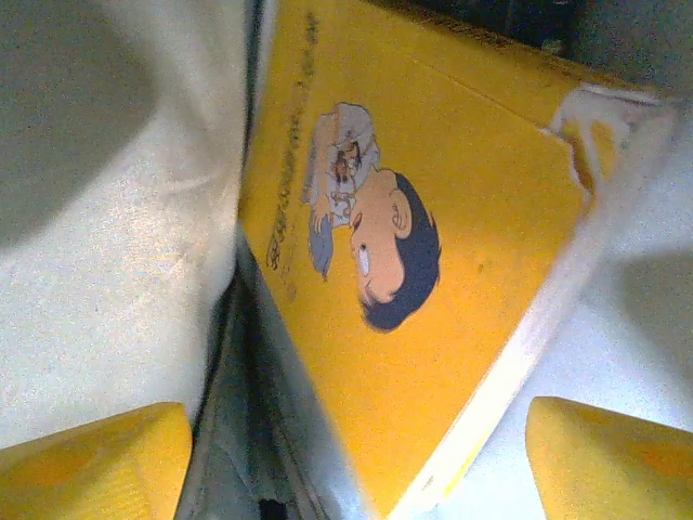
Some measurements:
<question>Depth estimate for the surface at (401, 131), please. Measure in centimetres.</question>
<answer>about 11.0 cm</answer>
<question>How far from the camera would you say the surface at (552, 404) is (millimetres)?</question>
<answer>about 84 mm</answer>
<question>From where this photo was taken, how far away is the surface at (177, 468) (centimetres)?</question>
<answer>about 8.8 cm</answer>
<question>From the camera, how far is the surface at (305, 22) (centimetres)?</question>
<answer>about 15.1 cm</answer>
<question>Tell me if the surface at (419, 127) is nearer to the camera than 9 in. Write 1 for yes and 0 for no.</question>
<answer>1</answer>
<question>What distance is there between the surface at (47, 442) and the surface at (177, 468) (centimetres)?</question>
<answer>about 2.6 cm</answer>
